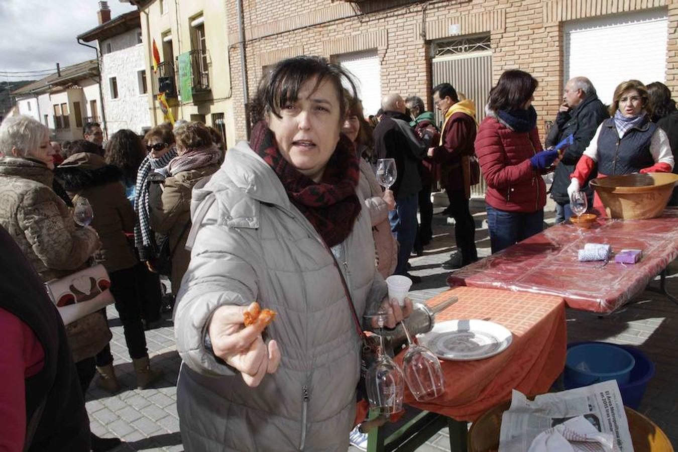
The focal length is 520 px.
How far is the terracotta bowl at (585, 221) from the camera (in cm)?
370.5
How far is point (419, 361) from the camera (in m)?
1.74
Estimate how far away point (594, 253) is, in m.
2.91
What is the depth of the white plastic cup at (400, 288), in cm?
174.4
